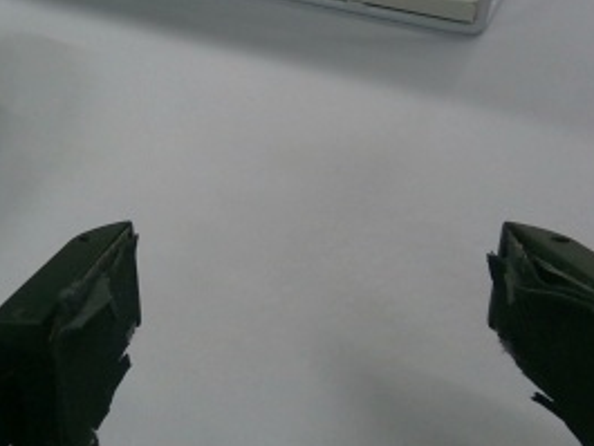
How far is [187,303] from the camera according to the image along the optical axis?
163mm

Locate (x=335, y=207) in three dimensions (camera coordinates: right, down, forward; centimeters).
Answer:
(1.4, -0.6, 17.8)

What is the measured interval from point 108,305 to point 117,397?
8.5cm

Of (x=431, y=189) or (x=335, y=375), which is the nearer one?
(x=335, y=375)

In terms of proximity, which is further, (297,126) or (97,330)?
(297,126)

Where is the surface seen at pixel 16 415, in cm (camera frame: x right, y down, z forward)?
(-3.7, 2.6, 6.3)

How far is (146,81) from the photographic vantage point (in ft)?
0.750

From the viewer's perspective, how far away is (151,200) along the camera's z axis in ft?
0.621

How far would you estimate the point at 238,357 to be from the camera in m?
0.151

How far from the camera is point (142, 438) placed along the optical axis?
14.0 cm

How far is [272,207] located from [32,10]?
21.2cm

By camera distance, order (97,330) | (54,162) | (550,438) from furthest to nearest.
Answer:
1. (54,162)
2. (550,438)
3. (97,330)

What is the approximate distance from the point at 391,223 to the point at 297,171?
0.042 metres

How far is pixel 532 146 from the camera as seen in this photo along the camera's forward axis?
183mm

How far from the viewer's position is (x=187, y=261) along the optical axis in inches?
6.79

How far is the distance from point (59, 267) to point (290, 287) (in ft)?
0.315

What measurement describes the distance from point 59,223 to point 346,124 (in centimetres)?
12.1

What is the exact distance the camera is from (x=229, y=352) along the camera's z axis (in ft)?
0.500

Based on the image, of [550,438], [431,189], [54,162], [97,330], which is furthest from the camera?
[54,162]

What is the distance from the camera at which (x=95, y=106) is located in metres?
0.223

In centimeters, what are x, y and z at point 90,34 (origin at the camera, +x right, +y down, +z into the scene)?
(-11.1, -10.1, 25.6)

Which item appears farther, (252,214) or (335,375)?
(252,214)
